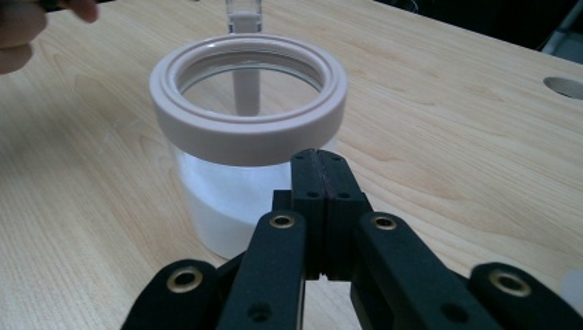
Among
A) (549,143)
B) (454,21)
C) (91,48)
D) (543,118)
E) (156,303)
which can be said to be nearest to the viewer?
(156,303)

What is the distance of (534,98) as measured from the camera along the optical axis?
304mm

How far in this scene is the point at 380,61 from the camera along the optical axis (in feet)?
1.132

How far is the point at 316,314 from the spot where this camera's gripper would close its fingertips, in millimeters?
73

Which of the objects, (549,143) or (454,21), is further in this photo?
(454,21)

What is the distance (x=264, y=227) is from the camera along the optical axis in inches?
2.78

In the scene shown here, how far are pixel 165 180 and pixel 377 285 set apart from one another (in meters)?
0.168

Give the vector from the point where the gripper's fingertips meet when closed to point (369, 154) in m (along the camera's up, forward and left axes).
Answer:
(0.014, 0.116, -0.051)

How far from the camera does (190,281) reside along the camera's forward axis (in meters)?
0.060

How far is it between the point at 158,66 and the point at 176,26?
31.3 centimetres

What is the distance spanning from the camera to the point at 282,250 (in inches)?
2.46

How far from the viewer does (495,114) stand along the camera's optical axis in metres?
0.278

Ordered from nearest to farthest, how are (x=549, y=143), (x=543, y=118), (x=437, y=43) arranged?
(x=549, y=143)
(x=543, y=118)
(x=437, y=43)

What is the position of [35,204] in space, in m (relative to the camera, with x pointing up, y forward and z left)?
(-0.024, 0.180, 0.156)

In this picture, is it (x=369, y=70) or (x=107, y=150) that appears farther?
(x=369, y=70)

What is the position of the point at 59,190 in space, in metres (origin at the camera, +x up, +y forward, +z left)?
(-0.016, 0.189, 0.147)

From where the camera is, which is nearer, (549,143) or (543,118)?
(549,143)

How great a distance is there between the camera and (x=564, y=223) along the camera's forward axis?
191mm

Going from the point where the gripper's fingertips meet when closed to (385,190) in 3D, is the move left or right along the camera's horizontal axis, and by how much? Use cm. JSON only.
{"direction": "right", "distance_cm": 5.6}

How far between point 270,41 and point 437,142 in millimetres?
169

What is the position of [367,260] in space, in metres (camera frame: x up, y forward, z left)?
(-0.022, 0.067, -0.017)

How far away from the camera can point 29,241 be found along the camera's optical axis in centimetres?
16.3

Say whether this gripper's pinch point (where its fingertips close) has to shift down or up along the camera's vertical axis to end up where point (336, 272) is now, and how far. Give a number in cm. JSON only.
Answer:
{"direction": "down", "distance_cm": 2.3}

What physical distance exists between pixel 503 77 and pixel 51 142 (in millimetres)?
440

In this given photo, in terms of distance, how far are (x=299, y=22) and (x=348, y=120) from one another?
230mm

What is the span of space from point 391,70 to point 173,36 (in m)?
0.262

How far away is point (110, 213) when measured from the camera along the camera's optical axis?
17.8 cm
